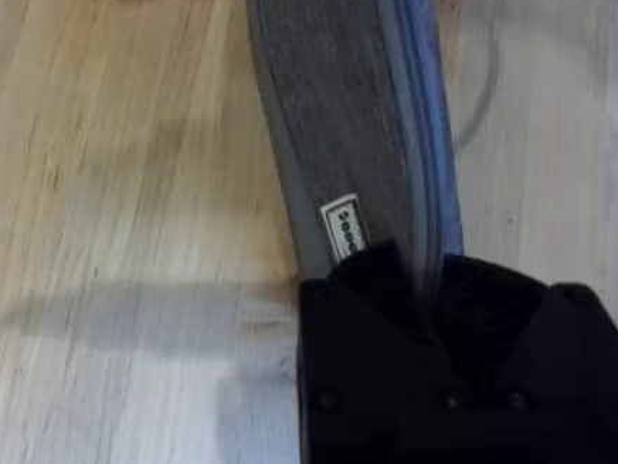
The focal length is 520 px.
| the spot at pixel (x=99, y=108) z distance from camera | 256 millimeters |
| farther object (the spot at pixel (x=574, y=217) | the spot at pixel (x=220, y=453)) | The spot at pixel (x=574, y=217) |
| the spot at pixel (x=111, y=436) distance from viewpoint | 228 millimeters |
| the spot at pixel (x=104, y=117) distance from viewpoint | 255 millimeters |
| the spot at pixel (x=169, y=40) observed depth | 268 millimeters |
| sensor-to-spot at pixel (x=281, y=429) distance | 240 millimeters |
